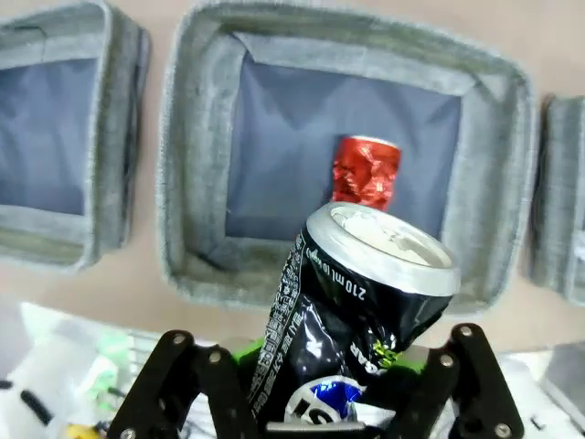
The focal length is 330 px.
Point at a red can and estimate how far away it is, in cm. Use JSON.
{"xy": [366, 162], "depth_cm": 24.6}
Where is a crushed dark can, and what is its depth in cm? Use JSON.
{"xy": [368, 281], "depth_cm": 8.6}
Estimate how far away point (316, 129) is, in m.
0.281
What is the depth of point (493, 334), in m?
0.338
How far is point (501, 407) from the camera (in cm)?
7.0
